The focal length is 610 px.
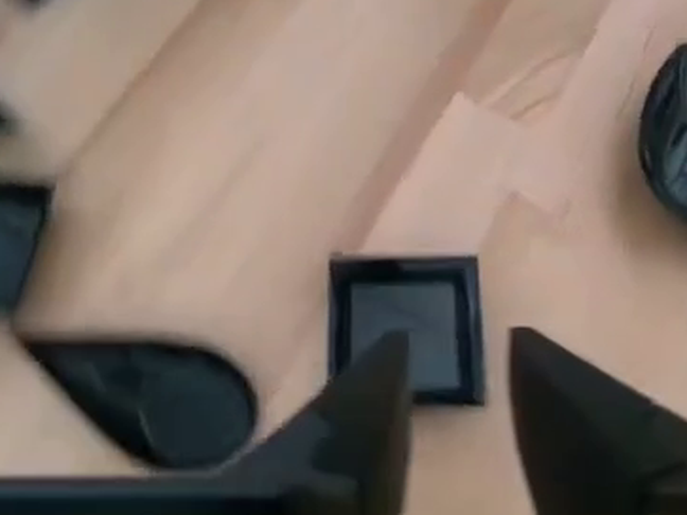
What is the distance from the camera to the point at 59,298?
27.5 cm

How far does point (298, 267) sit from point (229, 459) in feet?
0.27

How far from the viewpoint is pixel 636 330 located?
25.7 centimetres

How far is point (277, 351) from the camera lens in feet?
0.86

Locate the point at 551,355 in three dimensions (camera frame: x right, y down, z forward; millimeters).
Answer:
(31, 14, 88)

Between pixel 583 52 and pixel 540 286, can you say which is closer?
pixel 540 286

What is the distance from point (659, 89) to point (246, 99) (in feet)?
0.64

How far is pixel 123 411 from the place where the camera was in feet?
0.80

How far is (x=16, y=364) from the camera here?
26.7 cm

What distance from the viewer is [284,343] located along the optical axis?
264 millimetres

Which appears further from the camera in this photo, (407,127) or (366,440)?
(407,127)

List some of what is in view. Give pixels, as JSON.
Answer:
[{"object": "square plate", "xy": [404, 324]}]

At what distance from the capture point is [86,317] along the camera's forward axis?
272 mm

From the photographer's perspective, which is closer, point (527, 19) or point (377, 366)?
point (377, 366)

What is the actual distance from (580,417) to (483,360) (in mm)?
178

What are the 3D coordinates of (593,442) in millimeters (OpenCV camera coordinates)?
(28, 21, 65)

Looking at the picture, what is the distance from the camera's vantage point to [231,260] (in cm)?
27.7

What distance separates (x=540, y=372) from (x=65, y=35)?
31.3cm
